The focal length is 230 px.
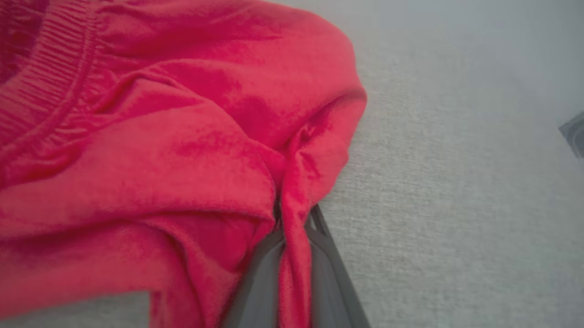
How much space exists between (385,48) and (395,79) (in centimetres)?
4.0

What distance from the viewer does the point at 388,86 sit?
152 mm

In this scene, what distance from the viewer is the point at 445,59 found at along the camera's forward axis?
0.601 ft

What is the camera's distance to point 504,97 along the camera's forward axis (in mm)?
168

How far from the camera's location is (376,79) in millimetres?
154

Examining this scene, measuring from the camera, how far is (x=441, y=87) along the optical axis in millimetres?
160

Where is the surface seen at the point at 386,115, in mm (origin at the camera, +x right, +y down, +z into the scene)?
(58, -41, 138)

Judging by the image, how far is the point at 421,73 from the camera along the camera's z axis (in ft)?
0.546

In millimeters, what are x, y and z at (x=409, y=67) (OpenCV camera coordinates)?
(89, -87, 168)

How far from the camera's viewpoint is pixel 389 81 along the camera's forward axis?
15.5cm

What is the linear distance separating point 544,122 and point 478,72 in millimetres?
62

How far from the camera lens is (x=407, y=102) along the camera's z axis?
0.147 meters

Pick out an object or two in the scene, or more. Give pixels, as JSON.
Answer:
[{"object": "ribbed band", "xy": [41, 91]}]
